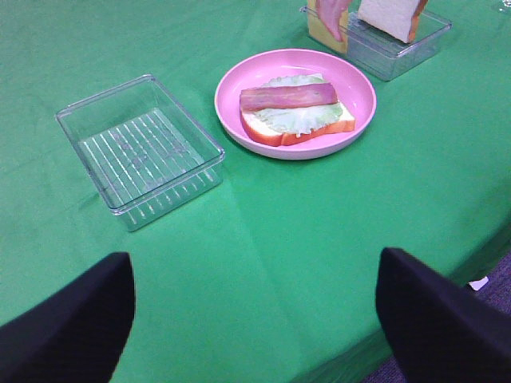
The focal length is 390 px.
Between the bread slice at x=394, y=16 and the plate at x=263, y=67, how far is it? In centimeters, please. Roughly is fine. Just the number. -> 23
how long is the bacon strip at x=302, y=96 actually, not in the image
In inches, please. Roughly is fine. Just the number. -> 5
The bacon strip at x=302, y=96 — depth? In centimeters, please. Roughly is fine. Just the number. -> 51
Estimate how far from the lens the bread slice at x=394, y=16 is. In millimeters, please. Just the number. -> 626
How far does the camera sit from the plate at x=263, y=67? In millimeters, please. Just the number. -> 579
